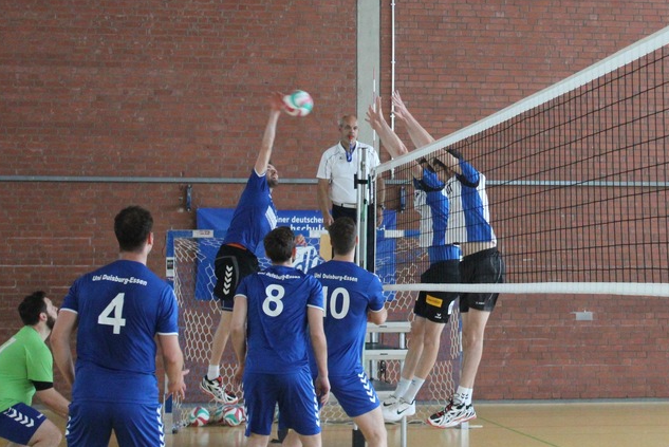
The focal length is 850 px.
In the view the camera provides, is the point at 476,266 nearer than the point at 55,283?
Yes

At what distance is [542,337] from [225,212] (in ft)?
16.3

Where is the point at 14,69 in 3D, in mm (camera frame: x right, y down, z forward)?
(-4525, -2180, 11944)

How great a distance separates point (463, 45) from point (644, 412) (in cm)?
583

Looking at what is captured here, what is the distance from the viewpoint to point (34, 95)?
12.0 metres

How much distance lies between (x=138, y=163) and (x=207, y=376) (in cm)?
470

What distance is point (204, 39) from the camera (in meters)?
12.3

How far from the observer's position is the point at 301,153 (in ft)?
40.5

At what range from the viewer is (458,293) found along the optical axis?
301 inches

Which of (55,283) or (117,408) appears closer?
(117,408)

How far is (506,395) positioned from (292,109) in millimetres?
6830

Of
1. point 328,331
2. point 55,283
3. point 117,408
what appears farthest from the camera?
point 55,283

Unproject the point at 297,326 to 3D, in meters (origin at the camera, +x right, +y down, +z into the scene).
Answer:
(-0.25, 0.69, 5.71)

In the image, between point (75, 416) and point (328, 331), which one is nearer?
point (75, 416)

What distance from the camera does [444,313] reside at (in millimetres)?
7491

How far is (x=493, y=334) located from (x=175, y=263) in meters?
4.69

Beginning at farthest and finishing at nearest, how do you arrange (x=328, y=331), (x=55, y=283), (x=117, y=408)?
(x=55, y=283)
(x=328, y=331)
(x=117, y=408)

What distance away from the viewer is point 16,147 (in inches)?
468

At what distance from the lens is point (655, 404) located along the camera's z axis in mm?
12344

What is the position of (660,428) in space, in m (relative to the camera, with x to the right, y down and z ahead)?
(3.96, 2.50, 10.30)

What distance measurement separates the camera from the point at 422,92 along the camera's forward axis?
1255 cm

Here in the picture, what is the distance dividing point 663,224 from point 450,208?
22.5ft

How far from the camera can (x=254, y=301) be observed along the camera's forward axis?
5.76 meters
